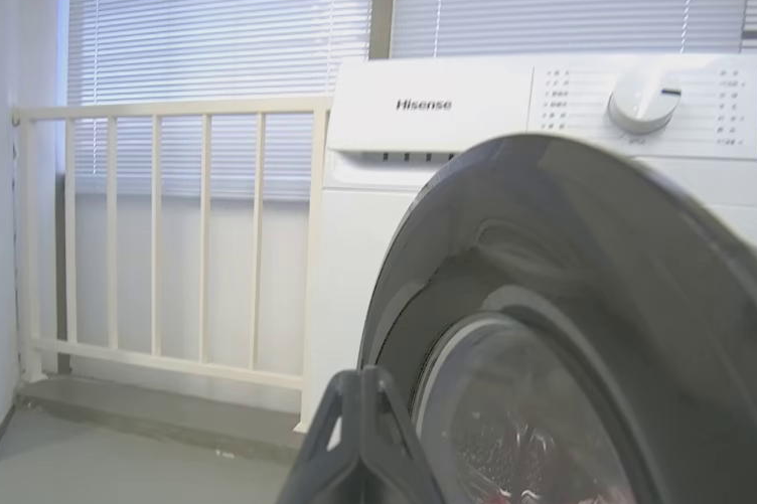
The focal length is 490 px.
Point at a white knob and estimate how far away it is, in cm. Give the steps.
Location: (645, 94)
Endpoints: (609, 102), (677, 102)
Apparent size = 677 - 609 = 68 px
True size ~ 5.5 cm
Depth = focal length * true size / apparent size = 490 * 5.5 / 68 = 39.6 cm
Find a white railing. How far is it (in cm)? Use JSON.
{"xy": [275, 378], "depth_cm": 134.6}
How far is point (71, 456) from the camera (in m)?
1.297
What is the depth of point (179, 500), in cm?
112.8
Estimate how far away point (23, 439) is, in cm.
136.6
